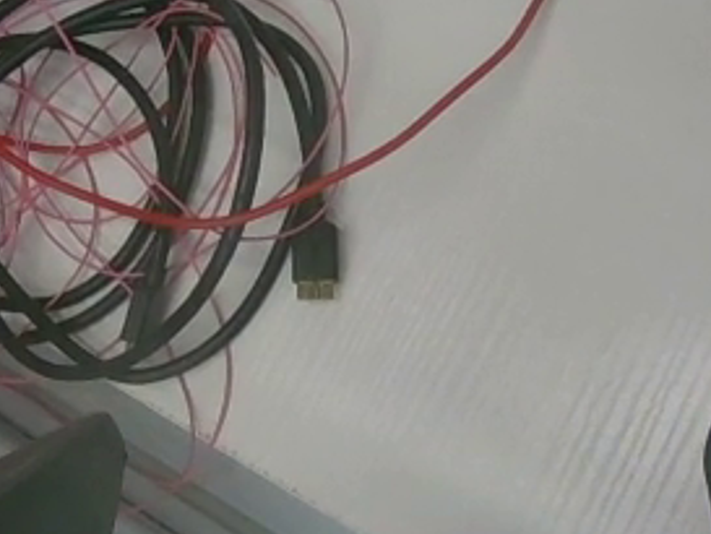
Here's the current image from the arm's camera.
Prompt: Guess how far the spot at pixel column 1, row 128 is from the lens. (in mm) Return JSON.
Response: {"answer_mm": 404}

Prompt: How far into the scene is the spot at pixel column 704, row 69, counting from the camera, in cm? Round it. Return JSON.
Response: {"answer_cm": 31}

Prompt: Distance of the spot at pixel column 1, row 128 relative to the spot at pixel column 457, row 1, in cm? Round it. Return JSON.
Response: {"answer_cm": 18}

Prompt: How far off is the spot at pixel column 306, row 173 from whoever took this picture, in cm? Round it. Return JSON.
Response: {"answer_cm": 35}

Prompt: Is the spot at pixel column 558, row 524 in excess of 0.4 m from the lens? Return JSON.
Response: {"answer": false}

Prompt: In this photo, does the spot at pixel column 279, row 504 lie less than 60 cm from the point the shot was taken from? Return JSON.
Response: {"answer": true}

